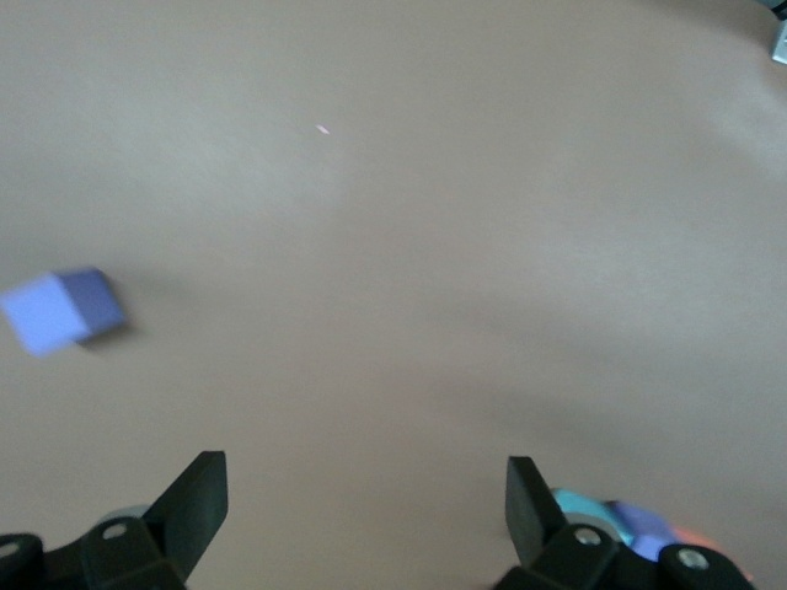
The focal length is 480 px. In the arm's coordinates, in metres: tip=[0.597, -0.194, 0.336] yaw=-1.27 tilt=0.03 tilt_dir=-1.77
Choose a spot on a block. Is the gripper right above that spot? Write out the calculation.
Block: pixel (58, 310)
Spot straight below the gripper: (378, 326)
Gap right in the picture ~ -0.289 m
Gap up in the picture ~ 0.032 m
Picture right, in the arm's axes = (cos(yaw), sin(yaw)) = (cos(-1.27), sin(-1.27)) = (0.296, -0.955)
Picture up, in the arm's axes = (-sin(yaw), cos(yaw)) = (0.955, 0.296)
Move = gap right * picture right + gap up * picture up = -0.289 * (0.296, -0.955) + 0.032 * (0.955, 0.296) = (-0.055, 0.285) m
Goal = tip + move = (0.597, -0.194) + (-0.055, 0.285) = (0.542, 0.091) m
Length of the move = sqrt((-0.055)**2 + 0.285**2) = 0.290 m
Lined up (within 0.02 m)? 0.290 >= 0.02, so no
